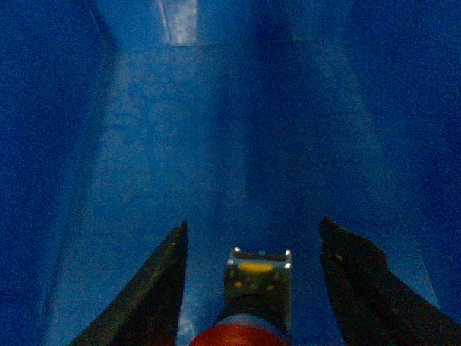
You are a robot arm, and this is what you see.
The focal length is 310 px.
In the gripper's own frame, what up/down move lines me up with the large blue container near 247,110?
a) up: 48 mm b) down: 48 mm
b) down: 48 mm

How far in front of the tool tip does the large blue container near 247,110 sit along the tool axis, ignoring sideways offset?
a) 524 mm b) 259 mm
b) 259 mm

